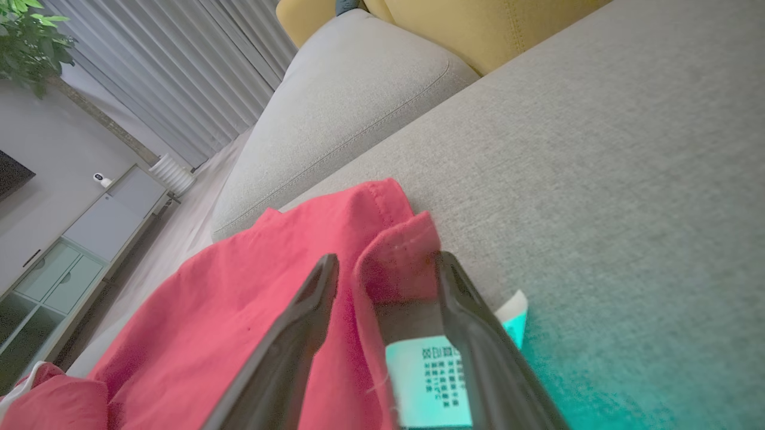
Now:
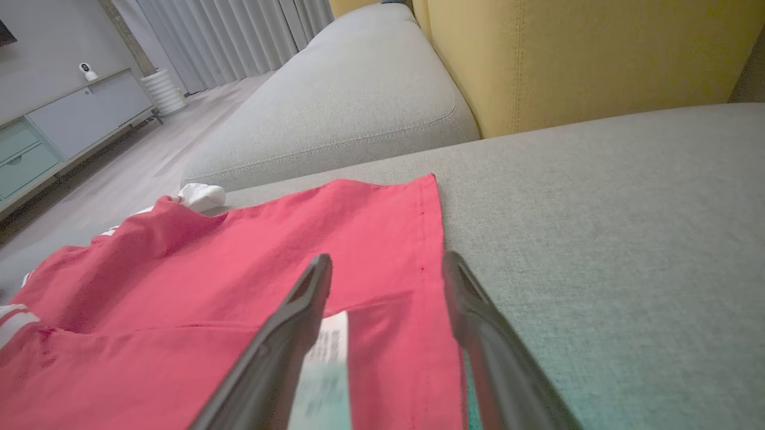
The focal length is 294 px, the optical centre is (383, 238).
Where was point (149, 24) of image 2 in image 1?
[139, 120]
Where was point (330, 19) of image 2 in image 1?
[294, 50]
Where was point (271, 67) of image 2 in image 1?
[257, 116]
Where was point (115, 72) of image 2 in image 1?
[124, 172]
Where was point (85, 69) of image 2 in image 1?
[99, 178]
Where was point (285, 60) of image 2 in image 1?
[267, 102]
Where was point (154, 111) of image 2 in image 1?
[169, 194]
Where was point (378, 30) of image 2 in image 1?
[343, 36]
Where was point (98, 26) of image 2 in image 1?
[97, 137]
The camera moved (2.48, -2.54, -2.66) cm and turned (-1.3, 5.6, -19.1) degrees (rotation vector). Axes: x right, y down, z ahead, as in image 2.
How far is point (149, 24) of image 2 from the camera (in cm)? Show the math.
In image 1: (139, 120)
Lens distortion: too large to triangulate
Estimated depth ≈ 292.3 cm
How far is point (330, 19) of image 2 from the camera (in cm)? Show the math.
In image 1: (294, 50)
Lens distortion: small
Without the rotation = (294, 50) rotated by (1.3, -5.6, 19.1) degrees = (332, 11)
Disparity in y = 11 - 19 = -8 px, too small to triangulate
Estimated depth ≈ 296.4 cm
